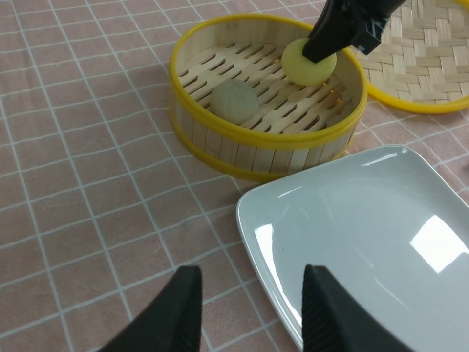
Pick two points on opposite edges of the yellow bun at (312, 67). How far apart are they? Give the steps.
Real span: about 5.9 cm
Endpoints: (283, 51), (329, 76)
Span in pixels = sqrt((329 - 283)^2 + (76 - 51)^2) = 52 px
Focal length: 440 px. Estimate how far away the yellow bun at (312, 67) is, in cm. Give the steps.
Depth = focal length * real span / span in pixels = 440 * 5.9 / 52 = 49.9 cm
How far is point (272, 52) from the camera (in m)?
0.55
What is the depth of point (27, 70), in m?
0.52
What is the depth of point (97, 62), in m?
0.55
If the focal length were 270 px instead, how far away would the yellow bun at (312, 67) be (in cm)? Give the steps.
Depth = focal length * real span / span in pixels = 270 * 5.9 / 52 = 30.6 cm
